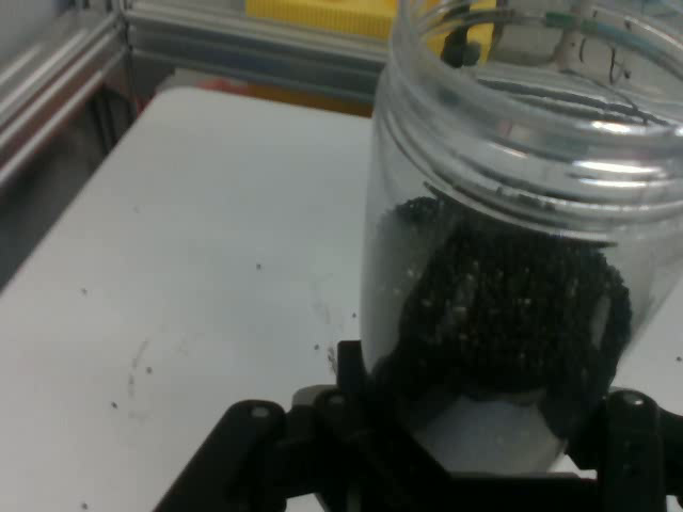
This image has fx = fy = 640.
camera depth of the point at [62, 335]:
393 millimetres.
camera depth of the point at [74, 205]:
476 millimetres.
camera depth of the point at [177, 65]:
819 millimetres.
